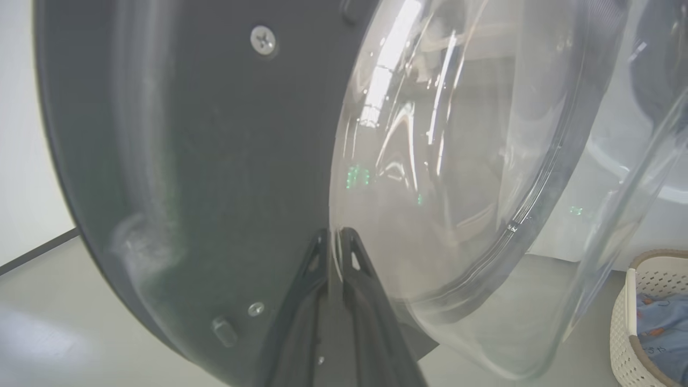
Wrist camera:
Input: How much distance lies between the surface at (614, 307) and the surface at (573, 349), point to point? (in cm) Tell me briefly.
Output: Around 11.5 cm, point to point.
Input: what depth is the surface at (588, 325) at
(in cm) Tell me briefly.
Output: It's roughly 46.1 cm from the lens.
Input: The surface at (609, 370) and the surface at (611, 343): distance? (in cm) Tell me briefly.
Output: They're about 4.6 cm apart.
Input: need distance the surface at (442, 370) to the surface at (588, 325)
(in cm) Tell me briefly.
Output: 28.1 cm or so.
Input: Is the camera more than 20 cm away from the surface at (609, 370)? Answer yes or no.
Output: yes
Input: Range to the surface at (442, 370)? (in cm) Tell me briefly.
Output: I'd estimate 47.3 cm.
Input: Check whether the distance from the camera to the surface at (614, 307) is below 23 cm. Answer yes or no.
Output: no
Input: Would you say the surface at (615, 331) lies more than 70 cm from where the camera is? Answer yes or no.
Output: no
